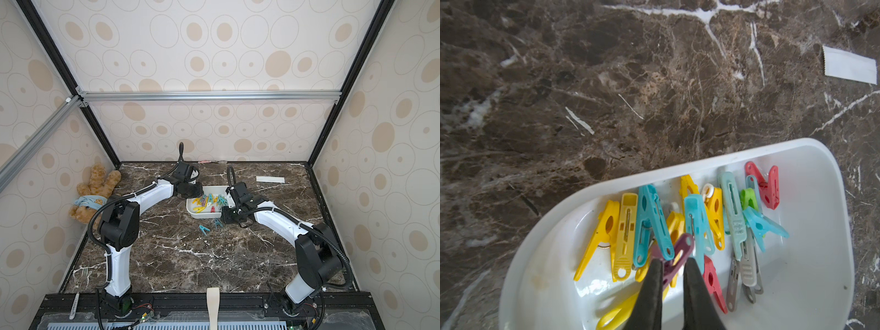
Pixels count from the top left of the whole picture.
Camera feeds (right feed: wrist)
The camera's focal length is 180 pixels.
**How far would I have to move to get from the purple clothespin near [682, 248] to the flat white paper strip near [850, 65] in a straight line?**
14.9 inches.

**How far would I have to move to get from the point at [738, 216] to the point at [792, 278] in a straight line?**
4.4 inches.

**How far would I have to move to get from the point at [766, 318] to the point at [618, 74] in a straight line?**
9.9 inches.

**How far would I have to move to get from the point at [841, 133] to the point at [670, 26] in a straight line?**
11.5 inches.

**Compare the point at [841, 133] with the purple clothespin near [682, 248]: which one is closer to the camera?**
The purple clothespin near [682, 248].

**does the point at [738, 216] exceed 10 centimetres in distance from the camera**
Yep.

